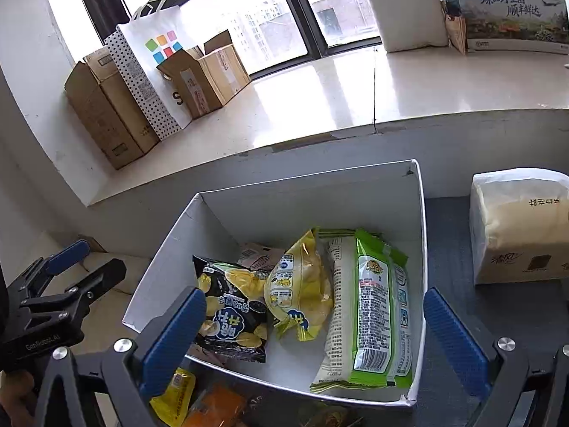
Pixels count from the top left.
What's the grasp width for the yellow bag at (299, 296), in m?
0.067 metres
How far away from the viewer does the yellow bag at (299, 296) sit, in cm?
23.7 centimetres
